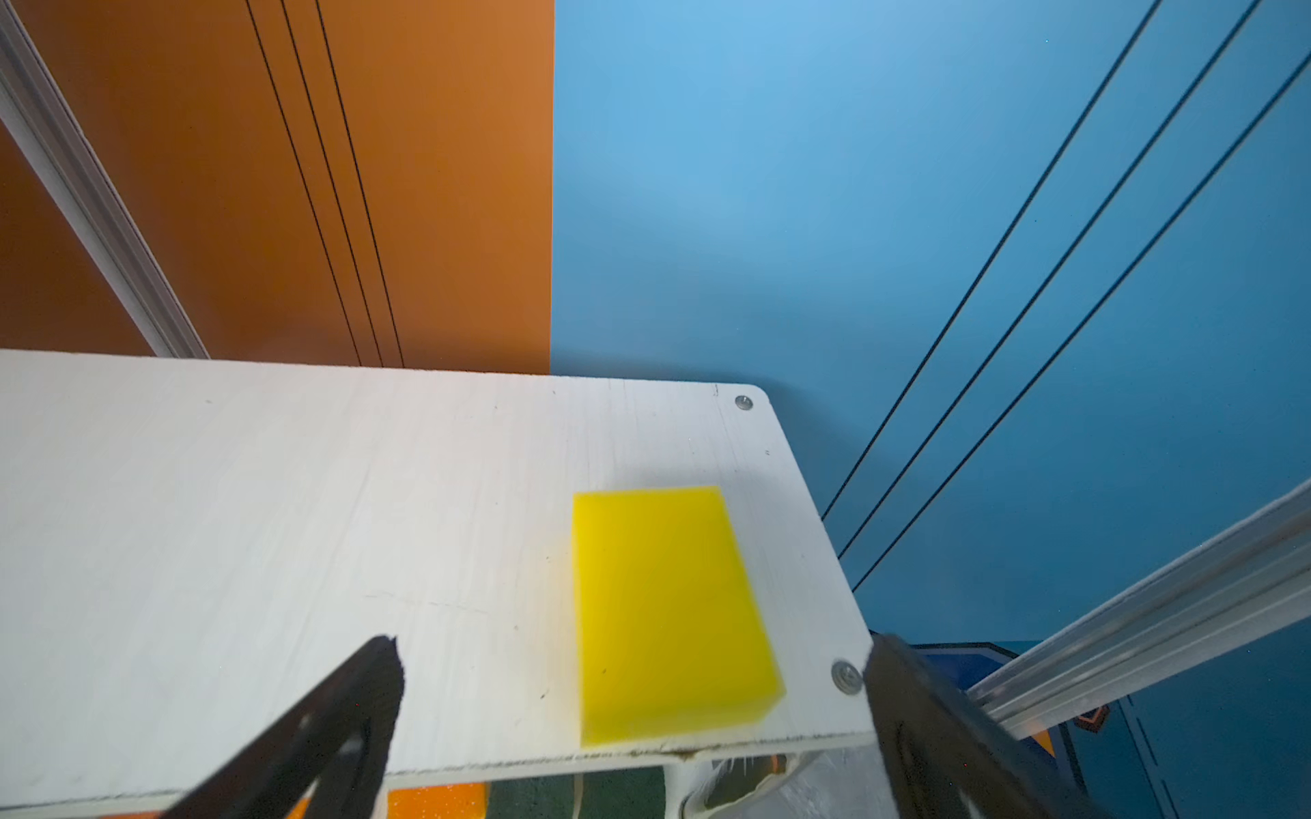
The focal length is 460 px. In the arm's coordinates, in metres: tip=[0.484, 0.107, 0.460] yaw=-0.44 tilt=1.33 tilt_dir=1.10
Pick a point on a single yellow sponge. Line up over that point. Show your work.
Single yellow sponge: pixel (667, 611)
Spot straight below the gripper: (604, 786)
Error right in the image ~ 0.017 m
Error up in the image ~ 0.043 m
Image right, in the arm's axes = (cos(yaw), sin(yaw)) = (cos(-0.44), sin(-0.44)) = (0.905, -0.426)
Image up, in the arm's axes = (-sin(yaw), cos(yaw)) = (0.426, 0.905)
Move = error right * image right + error up * image up = 0.017 * (0.905, -0.426) + 0.043 * (0.426, 0.905) = (0.034, 0.032) m
New position = tip + move = (0.484, 0.107) + (0.034, 0.032) = (0.518, 0.139) m
Length of the move = sqrt(0.034**2 + 0.032**2) = 0.047 m
Lined up before the move (within 0.02 m)? 0.047 >= 0.02, so no
